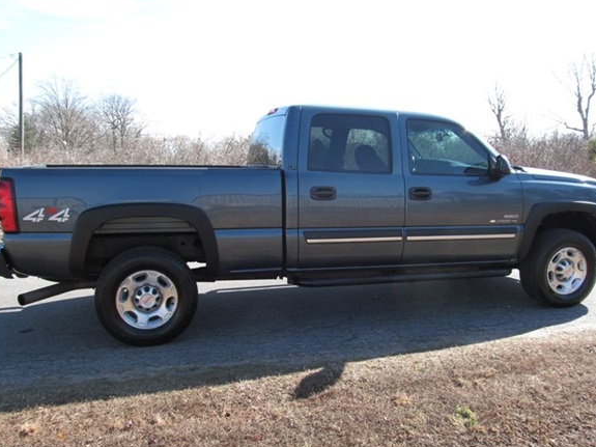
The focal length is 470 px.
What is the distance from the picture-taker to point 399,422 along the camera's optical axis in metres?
2.70

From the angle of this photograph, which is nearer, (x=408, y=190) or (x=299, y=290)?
(x=408, y=190)

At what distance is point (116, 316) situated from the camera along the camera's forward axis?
13.2ft

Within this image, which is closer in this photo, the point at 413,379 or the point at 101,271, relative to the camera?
the point at 413,379

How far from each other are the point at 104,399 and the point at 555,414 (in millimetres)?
2811

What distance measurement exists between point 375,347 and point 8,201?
10.6 feet

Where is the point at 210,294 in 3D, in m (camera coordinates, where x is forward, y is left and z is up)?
(5.87, 1.07, -0.87)

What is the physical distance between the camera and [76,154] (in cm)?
1309

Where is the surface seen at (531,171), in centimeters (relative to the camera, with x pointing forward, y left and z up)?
(509, -252, 56)

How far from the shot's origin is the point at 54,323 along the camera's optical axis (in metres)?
4.83

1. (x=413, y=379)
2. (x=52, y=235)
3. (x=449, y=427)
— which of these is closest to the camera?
(x=449, y=427)

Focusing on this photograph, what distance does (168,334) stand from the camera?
13.6 feet

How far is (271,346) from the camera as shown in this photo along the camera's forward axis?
4111 mm

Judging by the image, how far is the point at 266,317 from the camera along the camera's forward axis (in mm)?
4929

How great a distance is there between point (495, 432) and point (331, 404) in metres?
0.95

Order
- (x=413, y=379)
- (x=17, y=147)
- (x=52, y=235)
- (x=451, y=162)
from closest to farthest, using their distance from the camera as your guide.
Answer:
(x=413, y=379)
(x=52, y=235)
(x=451, y=162)
(x=17, y=147)

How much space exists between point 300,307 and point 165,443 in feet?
9.26

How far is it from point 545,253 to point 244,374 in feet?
11.2

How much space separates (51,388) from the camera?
3.33 meters

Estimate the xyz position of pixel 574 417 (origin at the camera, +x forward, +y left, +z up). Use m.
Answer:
(2.74, -1.62, -1.13)

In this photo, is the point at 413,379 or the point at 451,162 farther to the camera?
the point at 451,162

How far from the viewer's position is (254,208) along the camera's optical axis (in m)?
4.19

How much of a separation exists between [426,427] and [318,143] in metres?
2.72
